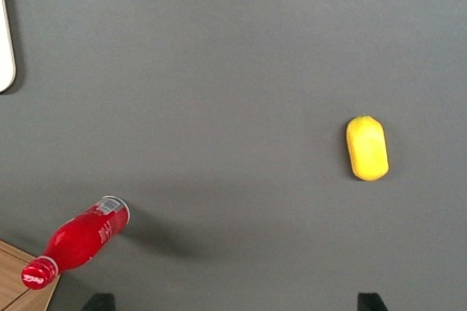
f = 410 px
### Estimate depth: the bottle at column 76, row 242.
approximately 0.461 metres

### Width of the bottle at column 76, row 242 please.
approximately 0.050 metres

